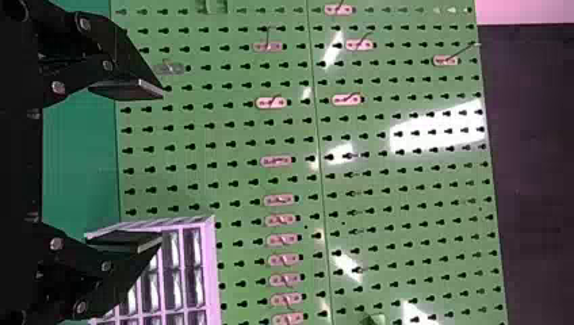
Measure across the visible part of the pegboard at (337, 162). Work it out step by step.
True size ≈ 98.8 cm
Opposite edges: (119, 162), (490, 162)
Apparent size = 490 - 119 = 371 px
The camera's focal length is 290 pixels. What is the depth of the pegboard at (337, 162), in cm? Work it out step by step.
Distance = focal length × true size / apparent size = 290 × 98.8 / 371 = 77.2 cm
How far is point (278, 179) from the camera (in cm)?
74.6
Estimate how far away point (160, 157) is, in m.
0.713
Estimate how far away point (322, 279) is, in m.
0.745
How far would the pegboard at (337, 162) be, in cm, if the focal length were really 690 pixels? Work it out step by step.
Distance = focal length × true size / apparent size = 690 × 98.8 / 371 = 183.8 cm
